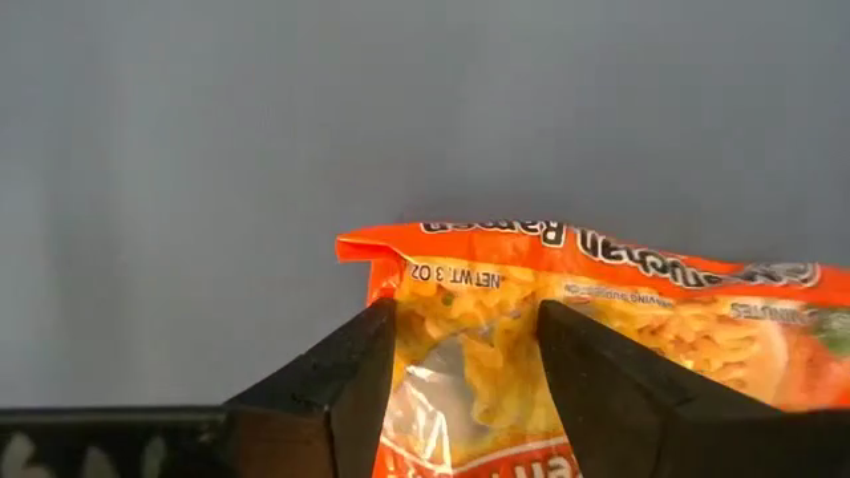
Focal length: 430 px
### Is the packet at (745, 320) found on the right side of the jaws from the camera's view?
yes

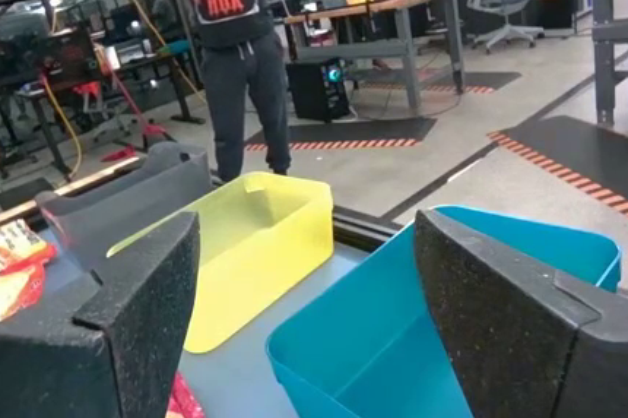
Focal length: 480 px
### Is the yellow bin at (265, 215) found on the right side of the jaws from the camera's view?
no

